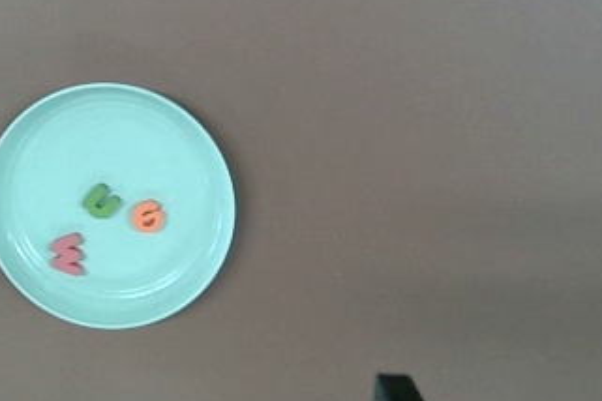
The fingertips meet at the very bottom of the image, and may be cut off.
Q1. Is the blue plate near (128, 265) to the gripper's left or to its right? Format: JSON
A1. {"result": "left"}

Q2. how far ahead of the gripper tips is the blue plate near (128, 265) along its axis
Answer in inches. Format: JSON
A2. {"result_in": 16.7}

